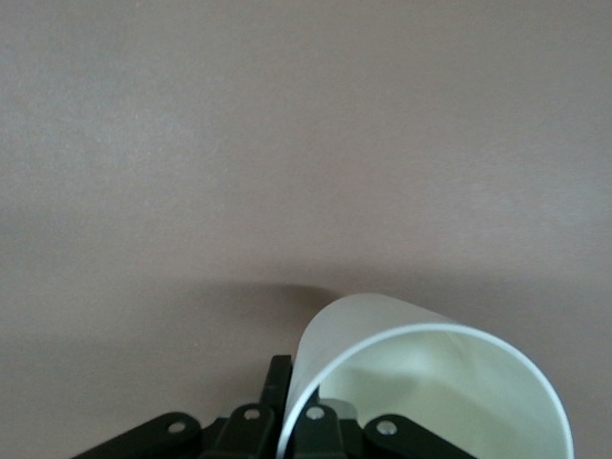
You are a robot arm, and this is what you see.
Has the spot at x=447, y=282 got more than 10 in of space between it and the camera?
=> nope
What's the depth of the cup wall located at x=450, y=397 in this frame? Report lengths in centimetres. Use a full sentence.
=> Measured from the camera, the cup wall located at x=450, y=397 is 17.0 cm away.
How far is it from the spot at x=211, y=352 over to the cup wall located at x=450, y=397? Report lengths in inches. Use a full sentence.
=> The spot at x=211, y=352 and the cup wall located at x=450, y=397 are 4.4 in apart.
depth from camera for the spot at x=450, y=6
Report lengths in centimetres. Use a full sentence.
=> Along the camera's viewing axis, the spot at x=450, y=6 is 21.4 cm out.
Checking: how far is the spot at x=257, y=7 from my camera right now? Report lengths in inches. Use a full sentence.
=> The depth of the spot at x=257, y=7 is 8.1 in.
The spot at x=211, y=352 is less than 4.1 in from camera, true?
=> nope
